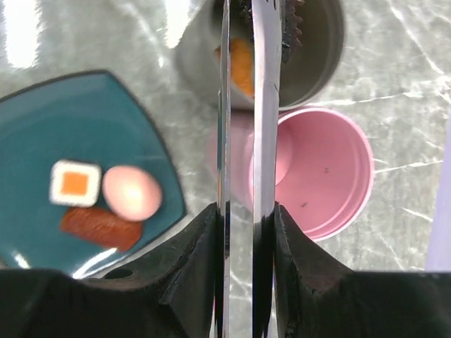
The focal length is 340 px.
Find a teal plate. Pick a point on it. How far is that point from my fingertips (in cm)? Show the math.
Where the fingertips would meet: at (245, 211), depth: about 14.9 cm
Teal plate: at (82, 116), depth: about 32.1 cm
Forward = object depth - fingertip depth = 32.1 - 14.9 = 17.2 cm
Right of the fingertips: about -16.2 cm
Down from the fingertips: about -6.9 cm
Distance = sqrt(forward^2 + right^2 + down^2) = sqrt(17.2^2 + (-16.2)^2 + (-6.9)^2) = 24.6 cm
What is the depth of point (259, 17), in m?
0.12
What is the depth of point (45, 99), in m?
0.31
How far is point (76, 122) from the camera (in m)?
0.32
